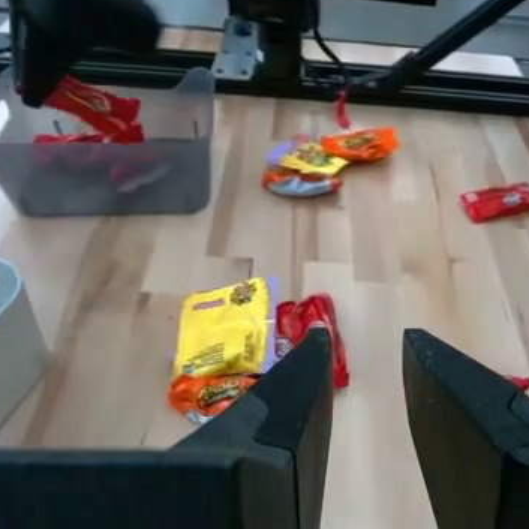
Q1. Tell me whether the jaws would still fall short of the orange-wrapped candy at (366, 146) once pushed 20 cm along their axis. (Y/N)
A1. Y

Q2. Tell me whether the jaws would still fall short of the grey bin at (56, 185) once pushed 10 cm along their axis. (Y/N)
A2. Y

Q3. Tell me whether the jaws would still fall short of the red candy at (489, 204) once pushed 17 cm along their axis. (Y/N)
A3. Y

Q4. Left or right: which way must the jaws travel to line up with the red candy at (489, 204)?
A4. right

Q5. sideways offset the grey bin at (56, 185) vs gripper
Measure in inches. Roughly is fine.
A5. left by 10 in

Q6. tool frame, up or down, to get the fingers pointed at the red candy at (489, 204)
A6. down

